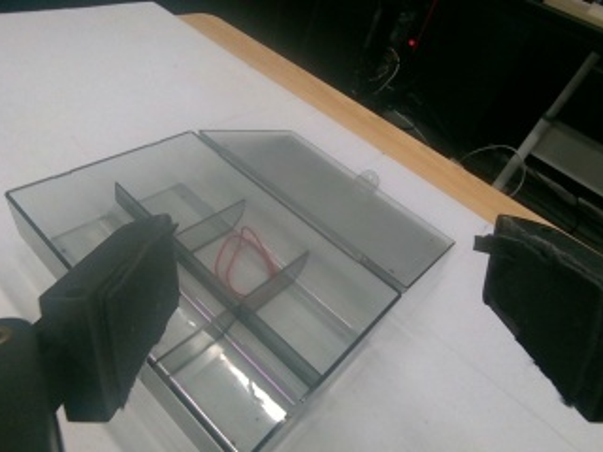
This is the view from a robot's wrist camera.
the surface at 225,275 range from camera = 257 millimetres
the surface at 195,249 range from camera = 262 millimetres
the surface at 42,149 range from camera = 301 millimetres
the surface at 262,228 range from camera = 276 millimetres
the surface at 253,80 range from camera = 458 millimetres
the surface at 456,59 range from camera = 1626 millimetres
